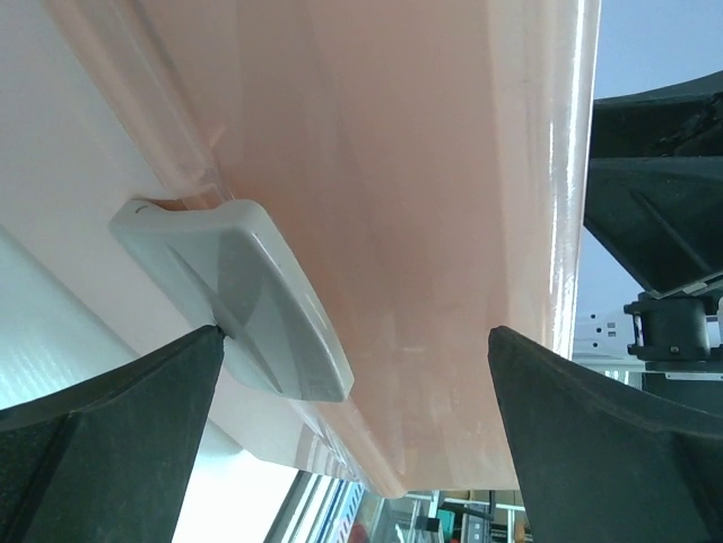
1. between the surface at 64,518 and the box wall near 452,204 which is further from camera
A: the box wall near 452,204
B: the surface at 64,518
A
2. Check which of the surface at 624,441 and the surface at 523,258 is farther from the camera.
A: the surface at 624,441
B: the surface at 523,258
B
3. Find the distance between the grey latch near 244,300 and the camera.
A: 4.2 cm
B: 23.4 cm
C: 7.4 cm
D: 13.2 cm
D
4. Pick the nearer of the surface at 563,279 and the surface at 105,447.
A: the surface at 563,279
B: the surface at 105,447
B
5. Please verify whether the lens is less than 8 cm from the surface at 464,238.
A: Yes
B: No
B
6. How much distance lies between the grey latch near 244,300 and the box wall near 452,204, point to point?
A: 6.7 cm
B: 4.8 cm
A
